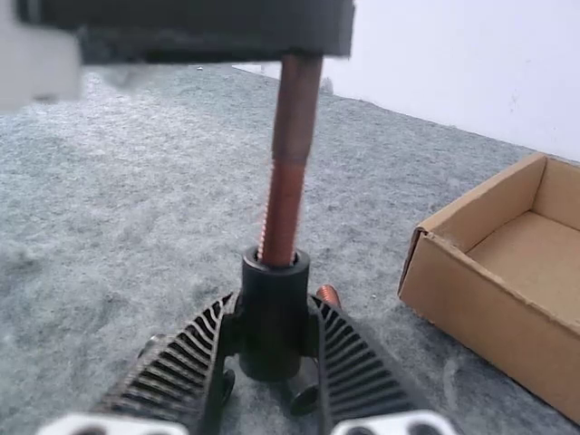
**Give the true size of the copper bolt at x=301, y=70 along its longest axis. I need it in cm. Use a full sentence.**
Along its longest axis, the copper bolt at x=301, y=70 measures 5.2 centimetres.

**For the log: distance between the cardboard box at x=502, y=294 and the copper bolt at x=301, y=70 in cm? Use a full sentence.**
The vector from the cardboard box at x=502, y=294 to the copper bolt at x=301, y=70 has a length of 12.0 centimetres.

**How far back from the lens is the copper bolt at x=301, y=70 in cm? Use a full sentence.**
In camera coordinates, the copper bolt at x=301, y=70 has a depth of 8.6 centimetres.

